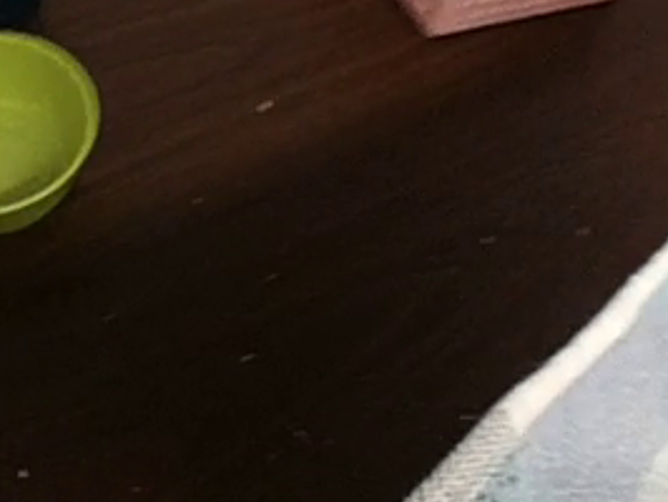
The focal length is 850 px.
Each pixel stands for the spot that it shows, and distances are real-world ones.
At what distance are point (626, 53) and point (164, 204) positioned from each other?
0.368 m

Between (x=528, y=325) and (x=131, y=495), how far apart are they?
23.0 centimetres

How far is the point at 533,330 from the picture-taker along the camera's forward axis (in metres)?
0.457

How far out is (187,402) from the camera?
0.391 metres

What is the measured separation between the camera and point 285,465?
0.388m

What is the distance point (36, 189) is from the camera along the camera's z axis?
41.3cm

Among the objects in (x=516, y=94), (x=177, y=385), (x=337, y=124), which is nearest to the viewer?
(x=177, y=385)

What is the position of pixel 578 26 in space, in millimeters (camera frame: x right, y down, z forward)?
(184, -166, 600)

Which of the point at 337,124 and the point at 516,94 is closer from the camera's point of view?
the point at 337,124

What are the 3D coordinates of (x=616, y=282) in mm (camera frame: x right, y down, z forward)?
(169, 19, 489)

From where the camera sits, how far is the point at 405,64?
21.04 inches

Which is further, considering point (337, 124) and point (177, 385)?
point (337, 124)

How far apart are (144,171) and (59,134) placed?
0.052m

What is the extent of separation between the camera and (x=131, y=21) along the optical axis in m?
0.500

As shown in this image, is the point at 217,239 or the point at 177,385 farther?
the point at 217,239

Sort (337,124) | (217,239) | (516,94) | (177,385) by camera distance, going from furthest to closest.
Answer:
(516,94)
(337,124)
(217,239)
(177,385)

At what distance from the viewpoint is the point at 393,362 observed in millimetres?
428

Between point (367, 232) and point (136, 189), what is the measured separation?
5.01 inches

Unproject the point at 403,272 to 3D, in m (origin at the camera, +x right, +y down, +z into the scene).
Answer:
(0.037, 0.012, 0.455)

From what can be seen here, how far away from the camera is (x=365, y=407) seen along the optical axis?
0.412m

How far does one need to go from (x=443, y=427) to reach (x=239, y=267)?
0.132 m

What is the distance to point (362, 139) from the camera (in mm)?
494

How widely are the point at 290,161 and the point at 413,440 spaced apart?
0.170 metres
